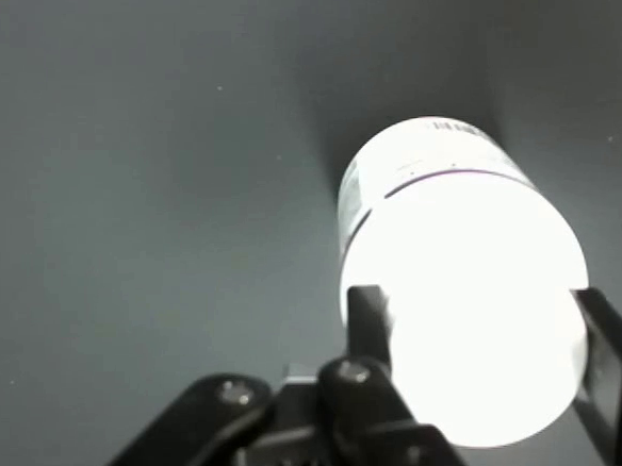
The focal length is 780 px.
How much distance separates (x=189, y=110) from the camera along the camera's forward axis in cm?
24.9

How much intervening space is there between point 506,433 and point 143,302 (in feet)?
0.491

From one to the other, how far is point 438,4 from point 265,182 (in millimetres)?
77

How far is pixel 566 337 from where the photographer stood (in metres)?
0.153

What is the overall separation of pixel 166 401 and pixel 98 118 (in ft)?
0.333

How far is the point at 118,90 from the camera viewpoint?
0.813ft

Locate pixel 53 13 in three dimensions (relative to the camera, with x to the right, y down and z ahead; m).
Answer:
(-0.078, -0.067, 0.242)

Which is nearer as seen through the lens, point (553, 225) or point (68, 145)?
point (553, 225)

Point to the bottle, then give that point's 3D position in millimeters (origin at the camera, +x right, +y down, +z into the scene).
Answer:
(461, 245), at (30, 2, 153)

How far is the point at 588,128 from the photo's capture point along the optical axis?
247 millimetres

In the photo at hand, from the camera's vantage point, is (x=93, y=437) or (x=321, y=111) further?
(x=93, y=437)

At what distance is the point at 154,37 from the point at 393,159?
0.089 meters

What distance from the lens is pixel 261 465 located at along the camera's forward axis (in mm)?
115

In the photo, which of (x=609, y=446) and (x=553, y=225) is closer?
(x=609, y=446)

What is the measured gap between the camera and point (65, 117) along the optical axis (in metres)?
0.251

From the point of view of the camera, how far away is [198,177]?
0.836 ft

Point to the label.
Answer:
(424, 150)

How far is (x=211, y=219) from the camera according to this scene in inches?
10.19

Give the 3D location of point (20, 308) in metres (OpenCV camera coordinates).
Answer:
(-0.099, 0.026, 0.270)
